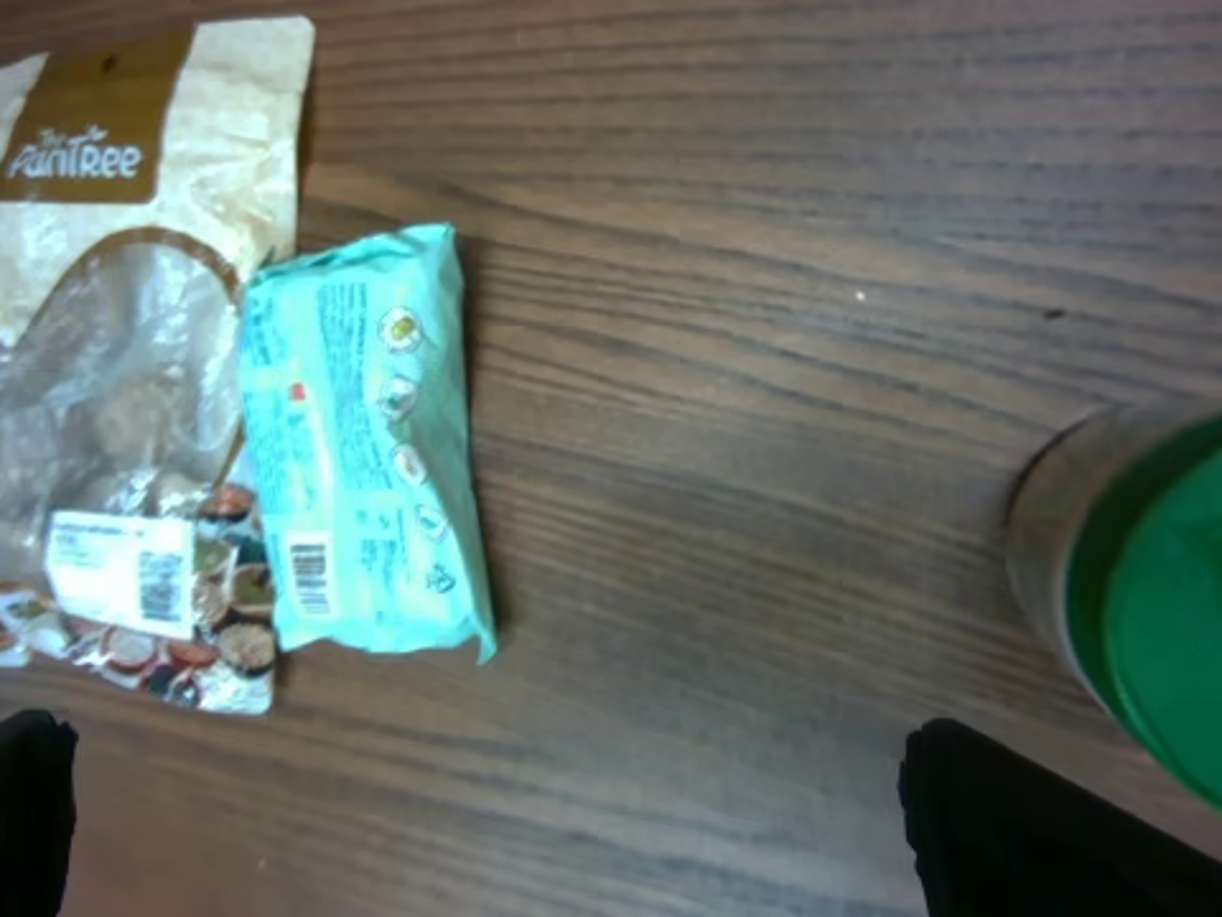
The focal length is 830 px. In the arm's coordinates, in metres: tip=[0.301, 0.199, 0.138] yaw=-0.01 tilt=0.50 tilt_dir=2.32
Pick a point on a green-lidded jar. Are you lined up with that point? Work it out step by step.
Green-lidded jar: pixel (1169, 510)
Where the gripper would land: (695, 547)
Gap right in the picture ≈ 0.081 m
Gap up in the picture ≈ 0.025 m
Picture right, in the arm's axes = (cos(yaw), sin(yaw)) = (cos(-0.01), sin(-0.01)) = (1.000, -0.010)
Picture up, in the arm's axes = (-sin(yaw), cos(yaw)) = (0.010, 1.000)
Move = gap right × picture right + gap up × picture up = 0.081 × (1.000, -0.010) + 0.025 × (0.010, 1.000) = (0.081, 0.024) m
Goal = tip + move = (0.301, 0.199) + (0.081, 0.024) = (0.382, 0.223) m
Distance to move = √(0.081² + 0.024²) = 0.084 m
Lined up (within 0.02 m)? 0.084 ≥ 0.02, so no
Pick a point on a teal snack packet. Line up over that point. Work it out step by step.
Teal snack packet: pixel (350, 329)
Where the gripper would land: (695, 547)
Gap right in the picture ≈ -0.092 m
Gap up in the picture ≈ 0.059 m
Picture right, in the arm's axes = (cos(yaw), sin(yaw)) = (cos(-0.01), sin(-0.01)) = (1.000, -0.010)
Picture up, in the arm's axes = (-sin(yaw), cos(yaw)) = (0.010, 1.000)
Move = gap right × picture right + gap up × picture up = -0.092 × (1.000, -0.010) + 0.059 × (0.010, 1.000) = (-0.091, 0.060) m
Goal = tip + move = (0.301, 0.199) + (-0.091, 0.060) = (0.210, 0.259) m
Distance to move = √((-0.091)² + 0.060²) = 0.109 m
Lined up already (within 0.02 m)? 0.109 ≥ 0.02, so no
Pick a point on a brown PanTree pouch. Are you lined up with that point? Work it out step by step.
Brown PanTree pouch: pixel (90, 538)
Where the gripper would land: (695, 547)
Gap right in the picture ≈ -0.190 m
Gap up in the picture ≈ -0.007 m
Picture right, in the arm's axes = (cos(yaw), sin(yaw)) = (cos(-0.01), sin(-0.01)) = (1.000, -0.010)
Picture up, in the arm's axes = (-sin(yaw), cos(yaw)) = (0.010, 1.000)
Move = gap right × picture right + gap up × picture up = -0.190 × (1.000, -0.010) + (-0.007) × (0.010, 1.000) = (-0.190, -0.005) m
Goal = tip + move = (0.301, 0.199) + (-0.190, -0.005) = (0.111, 0.194) m
Distance to move = √((-0.190)² + (-0.005)²) = 0.190 m
Lined up (within 0.02 m)? 0.190 ≥ 0.02, so no
